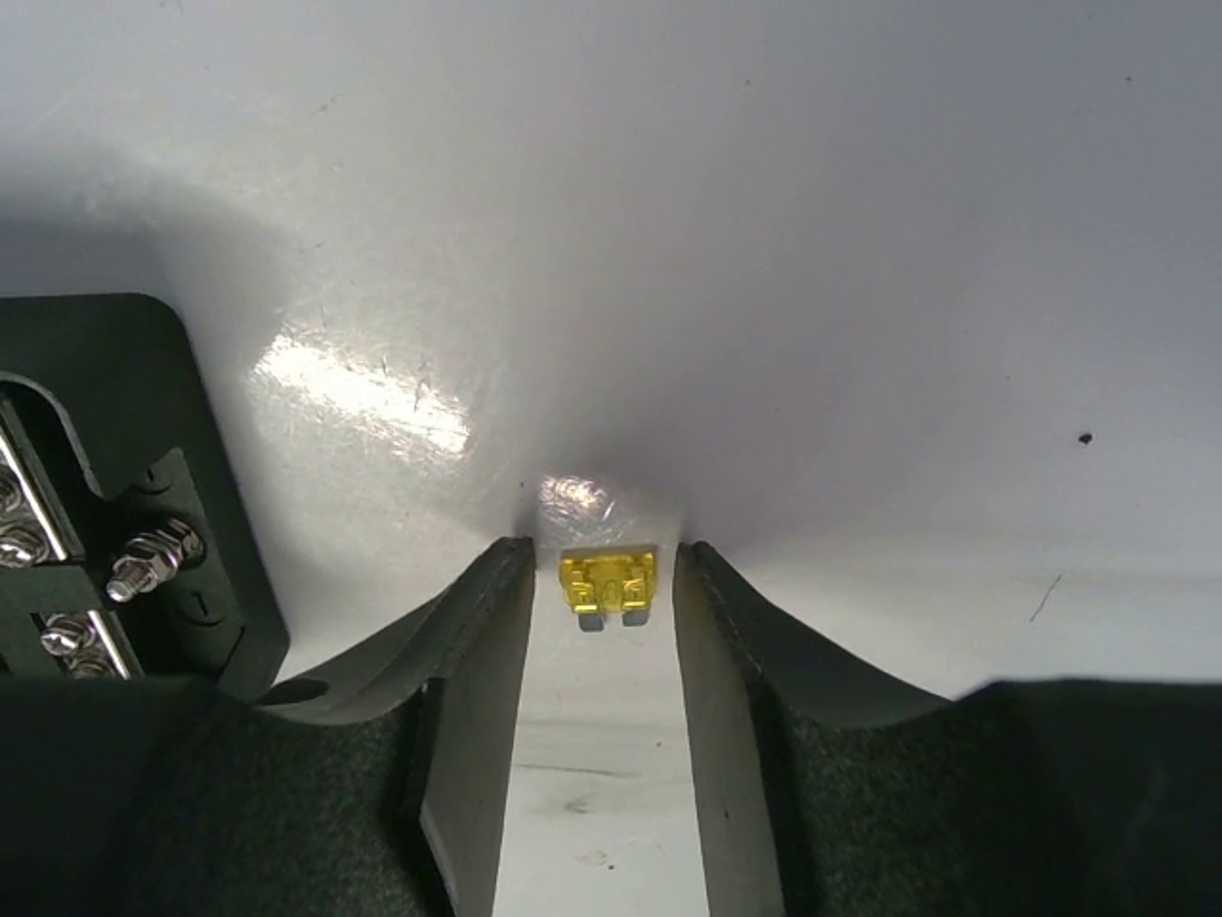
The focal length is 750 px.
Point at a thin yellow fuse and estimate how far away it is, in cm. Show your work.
Pixel: (604, 581)
Edges: (564, 590), (654, 586)
Size in the image = √((654 − 564)² + (590 − 586)²) = 90 px
True size ≈ 1.8 cm
Distance from the camera = focal length × true size / size in the image = 750 × 1.8 / 90 = 15.0 cm
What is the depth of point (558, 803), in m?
0.193
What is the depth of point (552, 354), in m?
0.129
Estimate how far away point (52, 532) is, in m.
0.115
